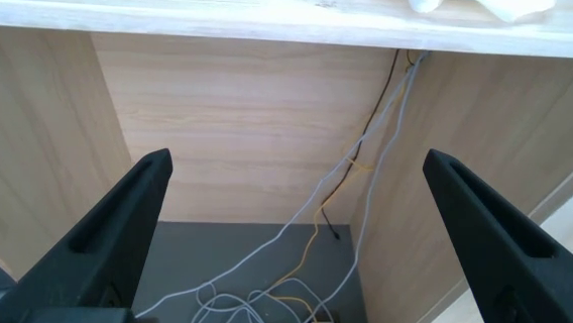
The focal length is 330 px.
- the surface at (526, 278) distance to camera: 8 cm
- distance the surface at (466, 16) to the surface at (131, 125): 87 cm
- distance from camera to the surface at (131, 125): 93 cm
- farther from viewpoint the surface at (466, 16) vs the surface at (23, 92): the surface at (23, 92)
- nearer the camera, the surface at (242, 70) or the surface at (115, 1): the surface at (115, 1)
